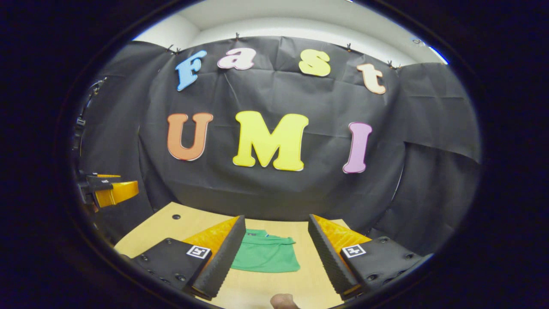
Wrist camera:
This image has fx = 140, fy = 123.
How much farther the point at (321, 209) is than the shirt at (266, 255) from the camera: 283 millimeters.
From the camera's viewpoint, the farther of the point at (297, 238) and the point at (386, 196) is the point at (386, 196).
The point at (219, 117) lies at roughly 662 millimeters from the camera.
